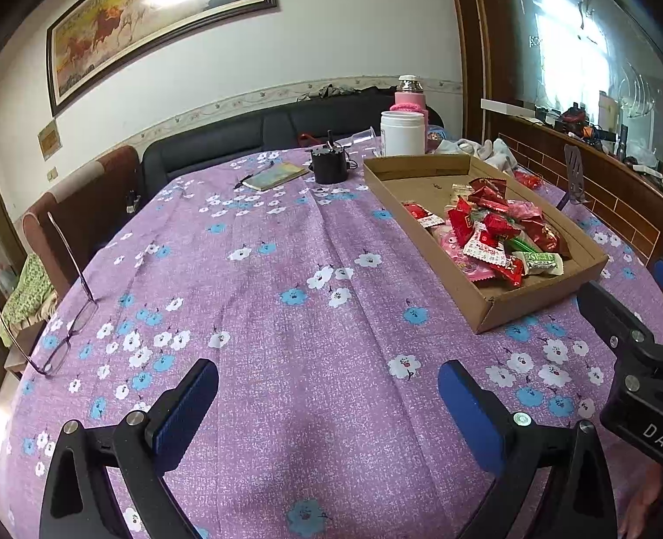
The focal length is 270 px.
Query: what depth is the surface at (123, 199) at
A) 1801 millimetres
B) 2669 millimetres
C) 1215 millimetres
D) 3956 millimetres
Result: C)
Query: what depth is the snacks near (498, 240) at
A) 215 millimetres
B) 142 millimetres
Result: A)
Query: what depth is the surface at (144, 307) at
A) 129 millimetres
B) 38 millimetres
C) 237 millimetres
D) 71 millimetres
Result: C)
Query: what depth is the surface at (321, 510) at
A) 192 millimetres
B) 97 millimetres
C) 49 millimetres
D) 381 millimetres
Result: B)
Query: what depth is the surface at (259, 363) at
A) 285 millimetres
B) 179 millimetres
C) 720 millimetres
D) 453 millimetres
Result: B)
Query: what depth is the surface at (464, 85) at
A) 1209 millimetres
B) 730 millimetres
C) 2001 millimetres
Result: A)
